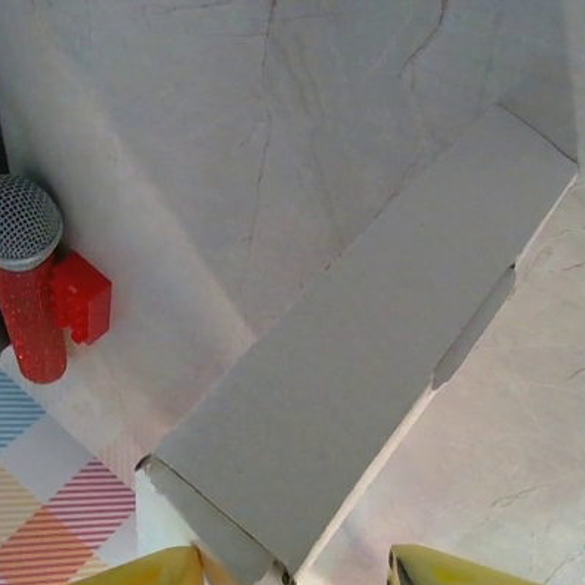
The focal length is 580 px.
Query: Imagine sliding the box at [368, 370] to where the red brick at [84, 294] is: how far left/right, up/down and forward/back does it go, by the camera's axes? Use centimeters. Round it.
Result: left: 14 centimetres, up: 4 centimetres, forward: 25 centimetres
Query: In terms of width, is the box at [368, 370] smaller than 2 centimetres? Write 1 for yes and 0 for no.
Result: 0
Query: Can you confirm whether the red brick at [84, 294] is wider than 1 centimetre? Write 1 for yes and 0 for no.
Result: 1
